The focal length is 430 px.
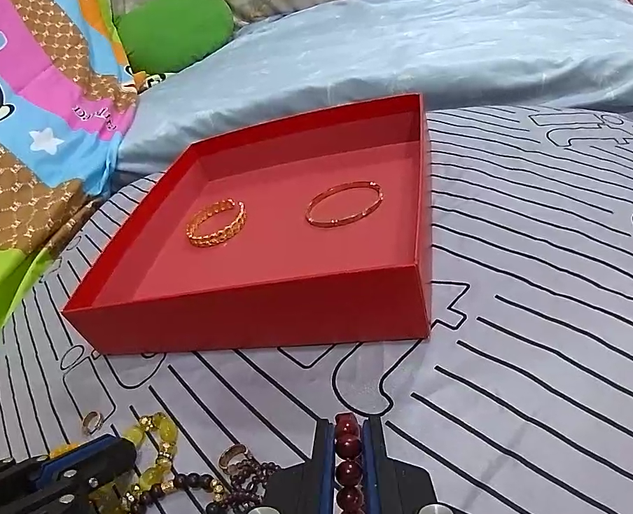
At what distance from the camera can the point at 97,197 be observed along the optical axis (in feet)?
1.990

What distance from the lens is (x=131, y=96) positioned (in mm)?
812

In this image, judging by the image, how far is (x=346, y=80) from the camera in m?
0.514

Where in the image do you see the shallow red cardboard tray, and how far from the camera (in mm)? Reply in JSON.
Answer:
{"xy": [263, 325], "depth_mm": 230}

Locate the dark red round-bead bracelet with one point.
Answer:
(351, 487)

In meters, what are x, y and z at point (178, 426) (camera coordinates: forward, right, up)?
(0.222, -0.079, -0.093)

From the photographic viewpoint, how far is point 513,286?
0.222m

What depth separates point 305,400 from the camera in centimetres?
21.0

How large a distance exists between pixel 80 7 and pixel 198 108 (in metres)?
0.547

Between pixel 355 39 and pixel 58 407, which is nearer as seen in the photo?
pixel 58 407

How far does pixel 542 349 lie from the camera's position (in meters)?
0.186

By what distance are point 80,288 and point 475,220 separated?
0.281 m

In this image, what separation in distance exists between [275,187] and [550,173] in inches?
9.35

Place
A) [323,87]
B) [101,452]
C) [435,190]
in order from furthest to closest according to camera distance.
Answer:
1. [323,87]
2. [435,190]
3. [101,452]

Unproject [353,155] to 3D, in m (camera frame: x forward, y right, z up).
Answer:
(0.399, 0.034, 0.095)

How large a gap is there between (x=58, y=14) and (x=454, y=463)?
102.6 centimetres

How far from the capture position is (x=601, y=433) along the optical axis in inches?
5.66

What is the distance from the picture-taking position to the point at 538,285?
0.217 meters

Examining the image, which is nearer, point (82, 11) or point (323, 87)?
point (323, 87)
